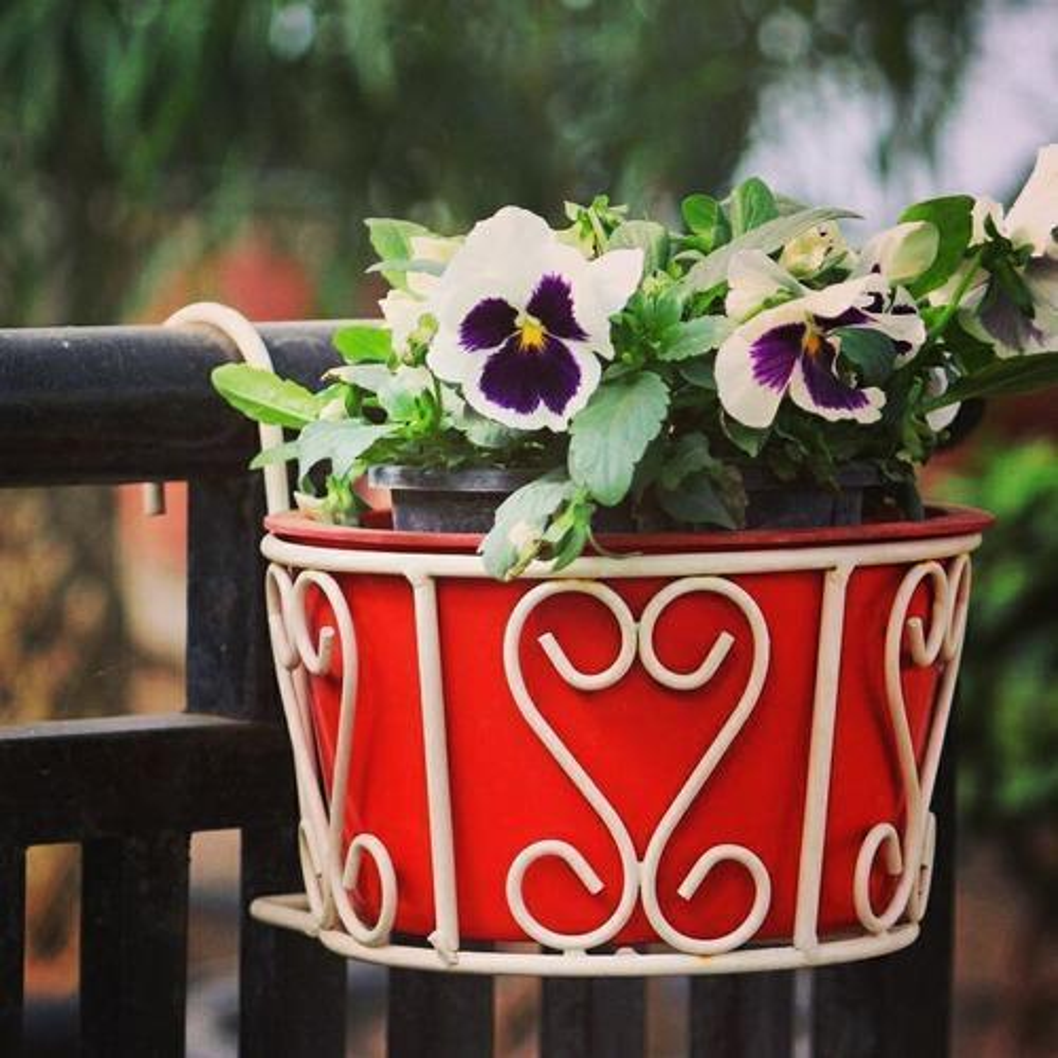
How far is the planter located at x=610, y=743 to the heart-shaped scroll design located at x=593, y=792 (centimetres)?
1.5
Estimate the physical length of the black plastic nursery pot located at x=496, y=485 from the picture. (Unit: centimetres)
15.3
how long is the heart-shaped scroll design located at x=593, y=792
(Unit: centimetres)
10.7
